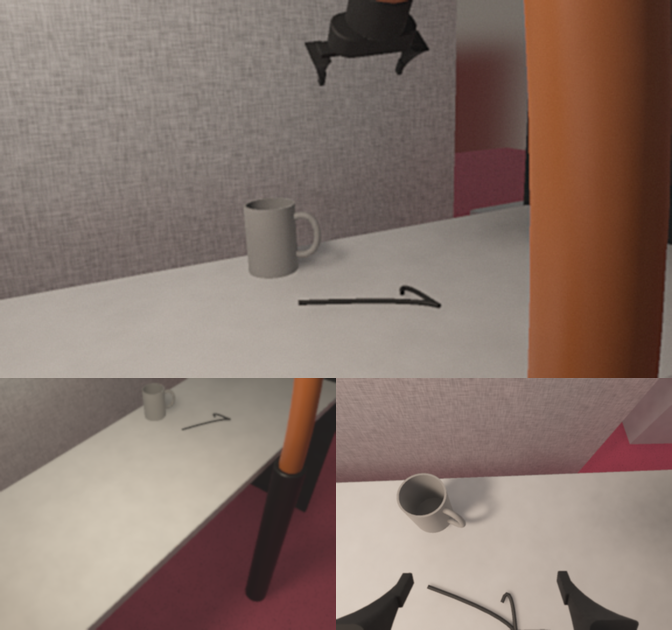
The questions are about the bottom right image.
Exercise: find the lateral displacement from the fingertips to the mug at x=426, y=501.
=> left 5.3 inches
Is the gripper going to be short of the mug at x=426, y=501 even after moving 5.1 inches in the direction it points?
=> yes
